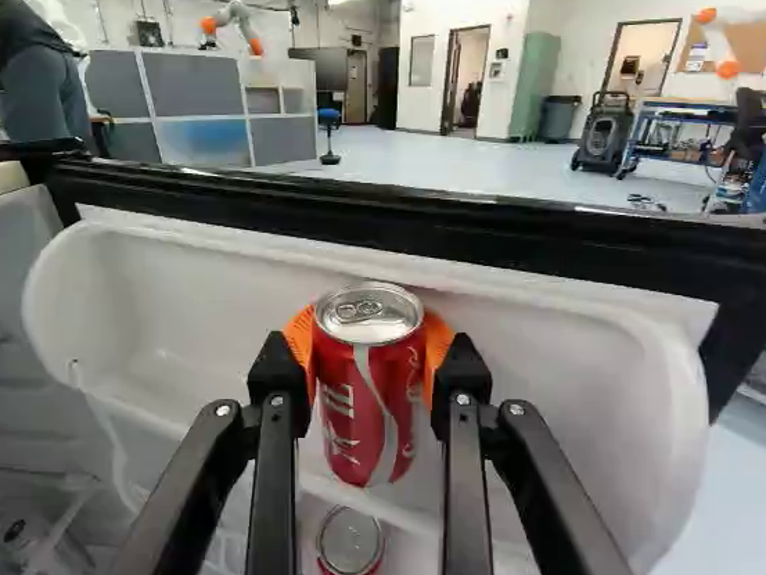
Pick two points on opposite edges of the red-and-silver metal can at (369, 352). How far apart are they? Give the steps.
Physical span ≈ 10.7 cm
Edge pixels: (369, 281), (369, 485)
Span in the image = 485 - 281 = 204 px
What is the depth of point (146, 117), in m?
2.920
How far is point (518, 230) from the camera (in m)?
0.162
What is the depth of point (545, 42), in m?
6.077
